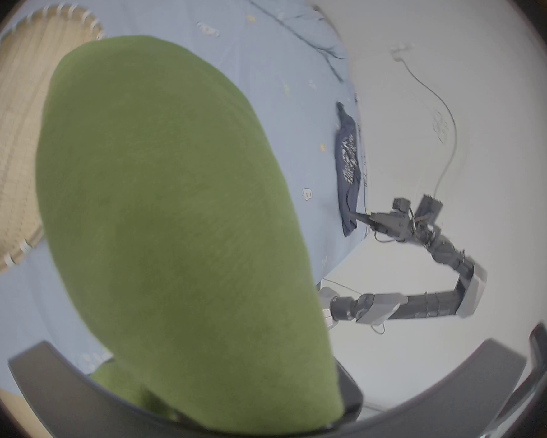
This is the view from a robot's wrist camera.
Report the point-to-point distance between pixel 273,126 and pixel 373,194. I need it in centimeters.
94.9 cm
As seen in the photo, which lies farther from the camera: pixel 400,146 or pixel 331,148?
pixel 400,146
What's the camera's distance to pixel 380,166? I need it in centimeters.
93.2 cm
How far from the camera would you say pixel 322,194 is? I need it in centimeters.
51.7 cm
